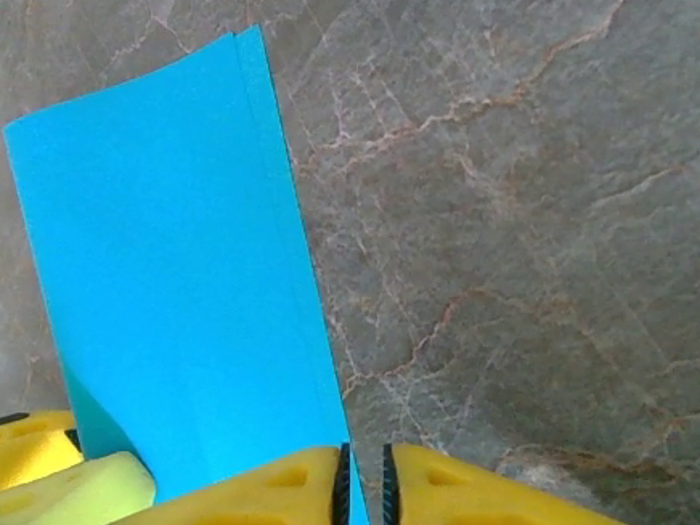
pixel (228,170) depth estimate (centimeters): 13
sensor-to-pixel (32,4) distance (centimeters): 18
sensor-to-pixel (341,431) distance (centimeters): 13
